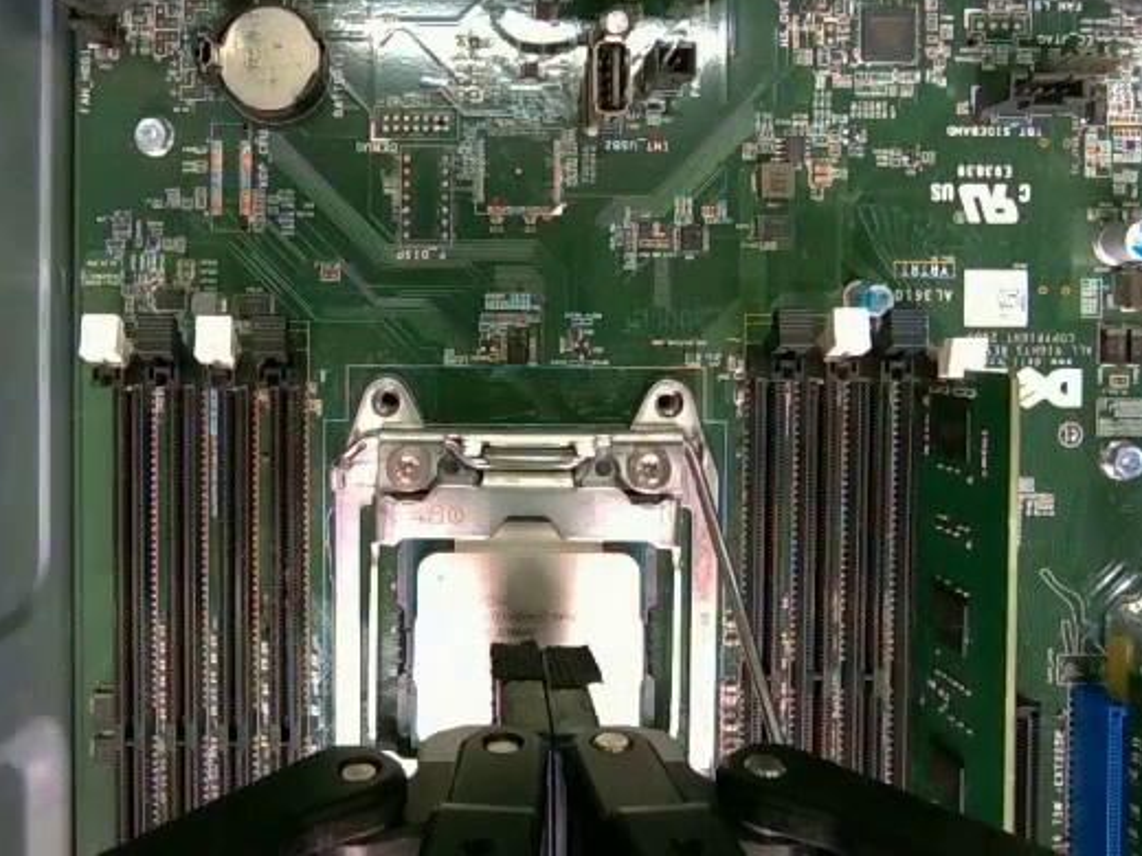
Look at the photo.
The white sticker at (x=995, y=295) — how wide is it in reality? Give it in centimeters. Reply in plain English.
The white sticker at (x=995, y=295): about 1.3 cm.
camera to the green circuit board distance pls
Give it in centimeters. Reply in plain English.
Looks like 17.4 cm.
